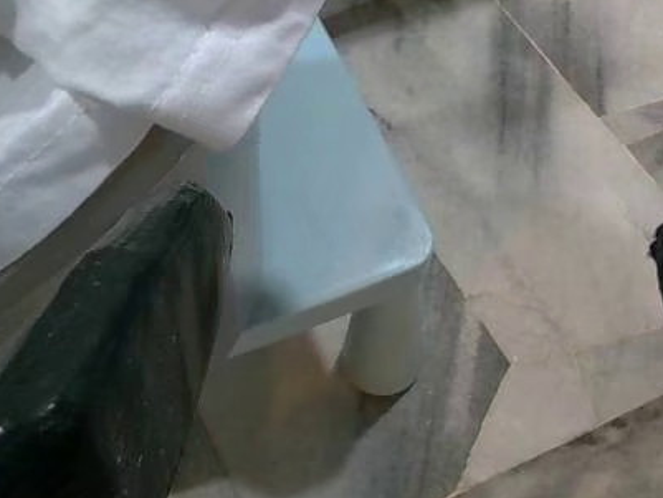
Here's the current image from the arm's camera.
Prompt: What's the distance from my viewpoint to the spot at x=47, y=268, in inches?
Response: 6.4

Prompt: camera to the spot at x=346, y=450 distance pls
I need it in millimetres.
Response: 693

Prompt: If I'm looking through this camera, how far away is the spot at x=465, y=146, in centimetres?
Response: 85.1

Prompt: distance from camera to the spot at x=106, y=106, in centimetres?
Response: 14.1

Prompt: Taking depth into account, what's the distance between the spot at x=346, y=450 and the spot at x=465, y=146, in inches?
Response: 15.8

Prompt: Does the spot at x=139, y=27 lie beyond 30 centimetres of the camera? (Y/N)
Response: N

